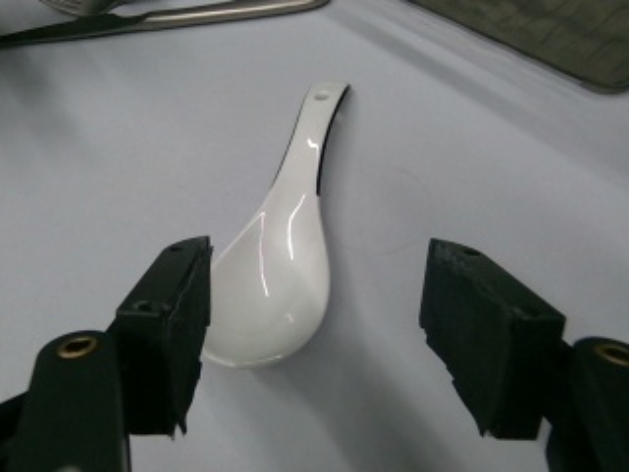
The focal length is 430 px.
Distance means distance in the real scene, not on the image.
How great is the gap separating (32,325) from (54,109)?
5.12 inches

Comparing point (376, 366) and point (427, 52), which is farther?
point (427, 52)

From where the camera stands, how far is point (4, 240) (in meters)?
0.180

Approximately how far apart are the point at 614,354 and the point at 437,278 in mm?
35

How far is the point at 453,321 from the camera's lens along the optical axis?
0.090 m

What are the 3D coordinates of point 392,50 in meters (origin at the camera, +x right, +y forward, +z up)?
(0.036, 0.203, 0.087)

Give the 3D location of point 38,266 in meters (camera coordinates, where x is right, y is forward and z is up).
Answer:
(-0.116, 0.170, -0.013)

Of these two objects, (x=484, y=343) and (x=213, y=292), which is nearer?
(x=484, y=343)

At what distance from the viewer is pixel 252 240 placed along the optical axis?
15.0 centimetres

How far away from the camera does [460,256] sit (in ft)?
0.302

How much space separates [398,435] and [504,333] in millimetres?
64

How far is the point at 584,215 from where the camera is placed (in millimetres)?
147

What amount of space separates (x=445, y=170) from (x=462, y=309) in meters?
0.090

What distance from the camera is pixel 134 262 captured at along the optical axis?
0.537 feet

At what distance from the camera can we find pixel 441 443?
11.9cm

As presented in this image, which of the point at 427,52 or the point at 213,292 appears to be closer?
the point at 213,292

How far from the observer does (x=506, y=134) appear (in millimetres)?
168

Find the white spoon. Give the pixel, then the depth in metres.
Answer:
(276, 270), 0.142 metres
